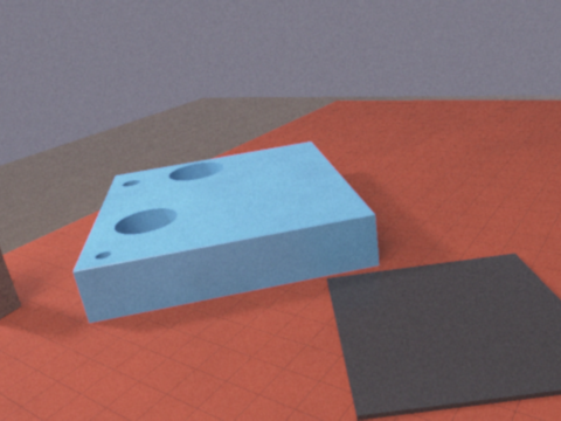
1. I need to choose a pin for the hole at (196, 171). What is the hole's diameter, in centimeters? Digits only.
4
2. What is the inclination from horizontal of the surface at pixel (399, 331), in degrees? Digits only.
0
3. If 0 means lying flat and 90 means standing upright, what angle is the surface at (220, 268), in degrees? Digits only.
90
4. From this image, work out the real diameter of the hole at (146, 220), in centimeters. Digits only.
4
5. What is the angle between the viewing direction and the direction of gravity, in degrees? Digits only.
68
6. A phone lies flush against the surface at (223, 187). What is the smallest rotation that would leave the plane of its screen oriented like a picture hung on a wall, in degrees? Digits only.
90
